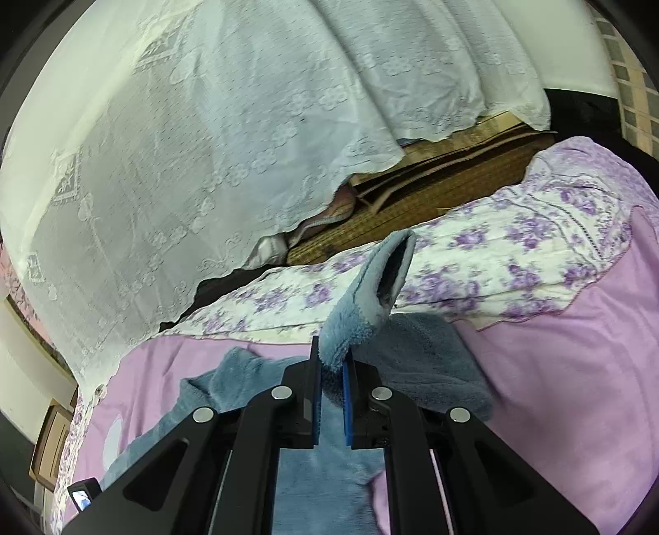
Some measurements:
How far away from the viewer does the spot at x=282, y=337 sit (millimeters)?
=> around 359 millimeters
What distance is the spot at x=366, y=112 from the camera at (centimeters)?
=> around 34 centimeters
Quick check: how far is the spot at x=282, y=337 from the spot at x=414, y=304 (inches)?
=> around 8 inches
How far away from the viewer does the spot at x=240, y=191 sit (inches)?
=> around 18 inches
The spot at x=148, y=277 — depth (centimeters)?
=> around 56 centimeters
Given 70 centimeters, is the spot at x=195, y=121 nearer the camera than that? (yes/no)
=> yes
